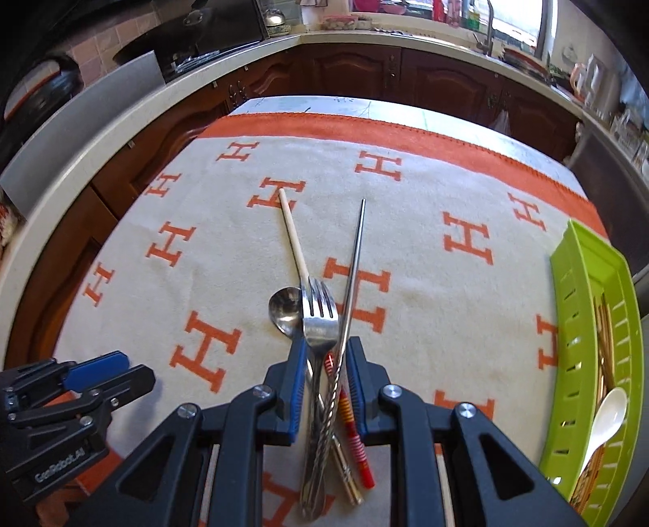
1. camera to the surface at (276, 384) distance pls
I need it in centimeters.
Around 8.8 cm.
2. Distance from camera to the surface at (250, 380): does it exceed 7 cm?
Yep.
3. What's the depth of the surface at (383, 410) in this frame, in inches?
Around 2.9 in.
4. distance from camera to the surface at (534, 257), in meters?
Around 0.169 m.
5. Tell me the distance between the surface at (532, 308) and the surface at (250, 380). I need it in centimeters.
Around 21.6 cm.
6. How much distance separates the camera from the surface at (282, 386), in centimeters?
Around 8.5 cm.
